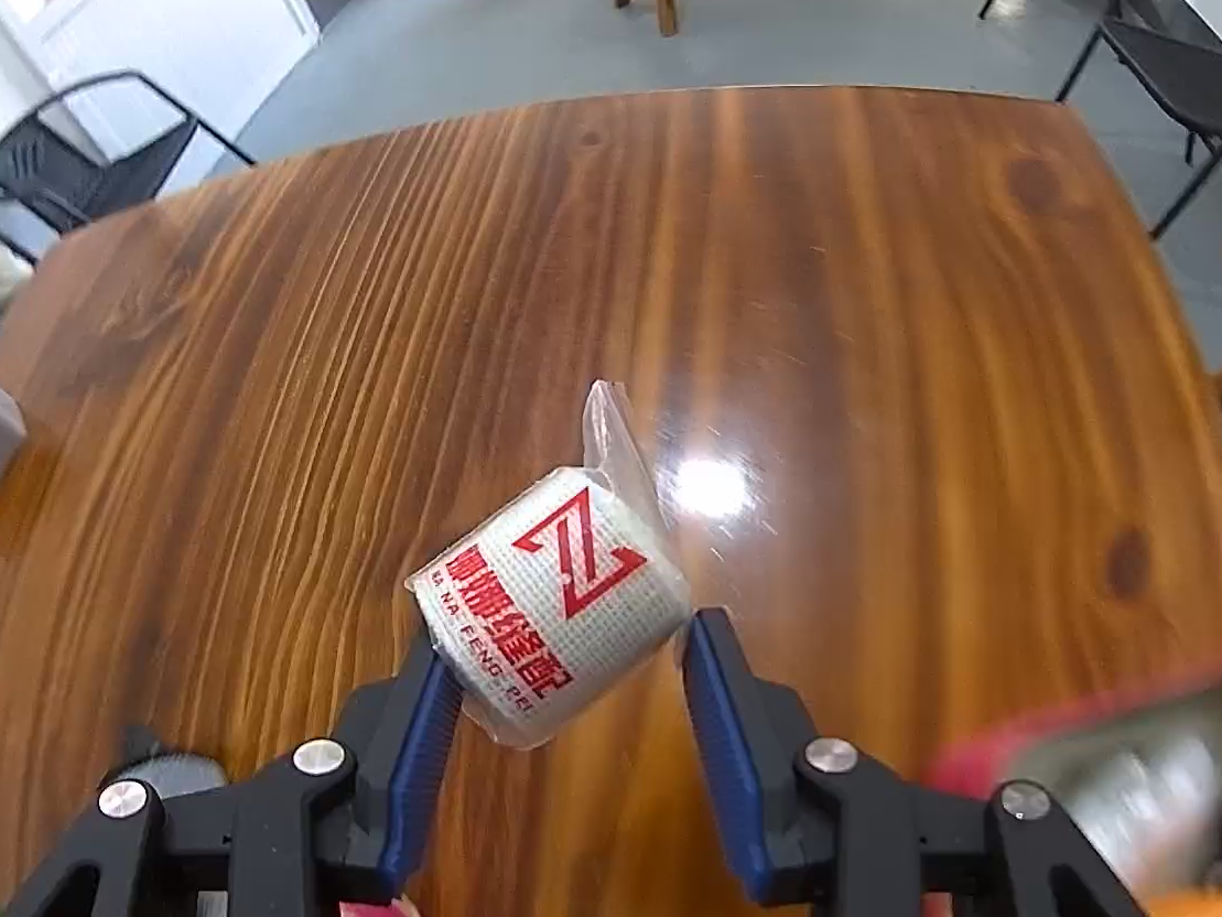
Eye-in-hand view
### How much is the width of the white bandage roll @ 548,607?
about 0.040 m

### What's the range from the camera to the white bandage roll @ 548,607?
about 0.105 m

